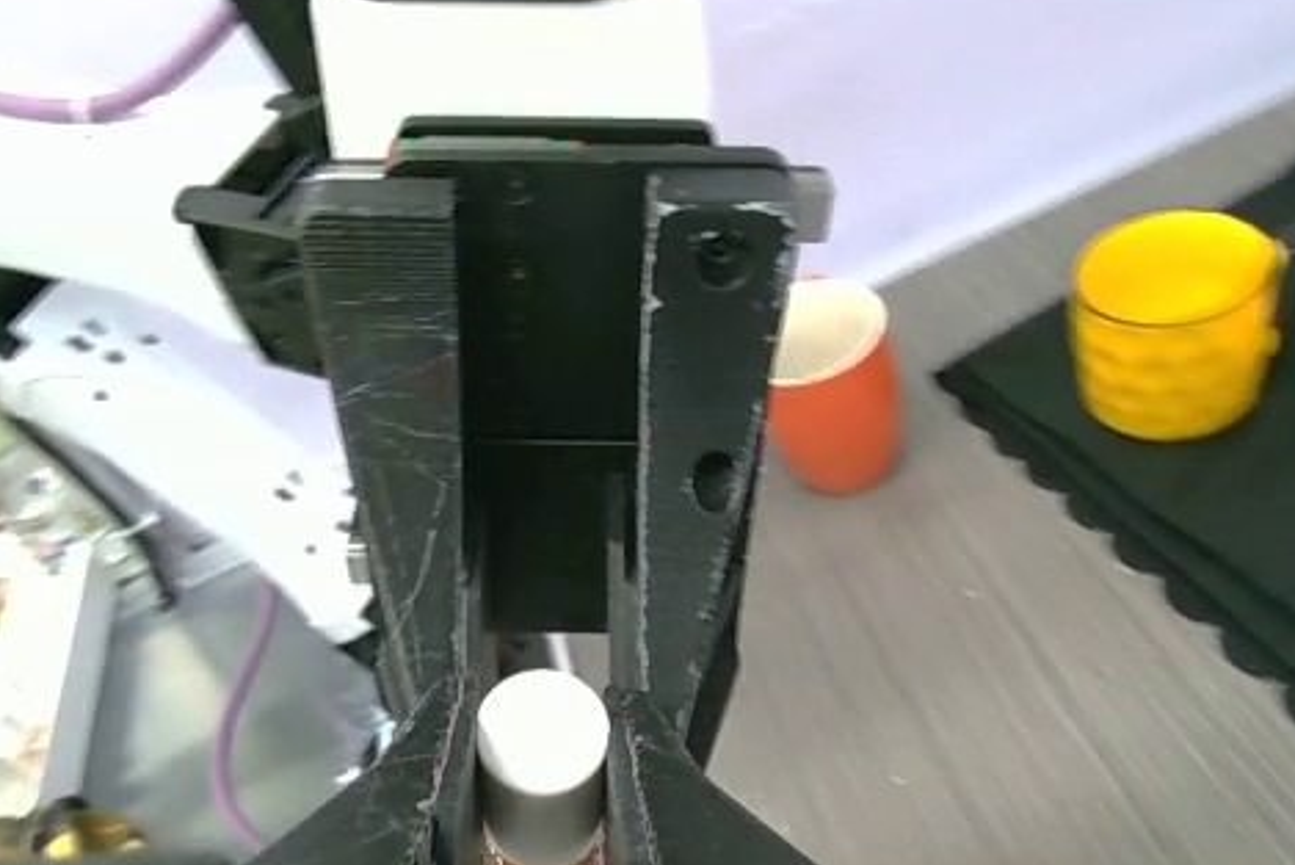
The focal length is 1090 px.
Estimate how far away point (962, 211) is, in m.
0.752
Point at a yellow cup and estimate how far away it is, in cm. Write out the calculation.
Pixel: (1180, 316)
Opposite edges: (1169, 441), (1218, 214)
Size in pixels = √((1218 - 1169)² + (441 - 214)²) = 232 px
True size ≈ 11.2 cm
Distance = focal length × true size / size in pixels = 1090 × 11.2 / 232 = 52.6 cm
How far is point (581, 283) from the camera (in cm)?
16.8
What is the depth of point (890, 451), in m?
0.618
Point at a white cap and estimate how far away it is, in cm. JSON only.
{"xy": [542, 722], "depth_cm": 12.4}
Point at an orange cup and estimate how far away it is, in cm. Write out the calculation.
Pixel: (835, 391)
Opposite edges: (833, 280), (833, 493)
Size in pixels = 493 - 280 = 213 px
True size ≈ 11.9 cm
Distance = focal length × true size / size in pixels = 1090 × 11.9 / 213 = 60.9 cm
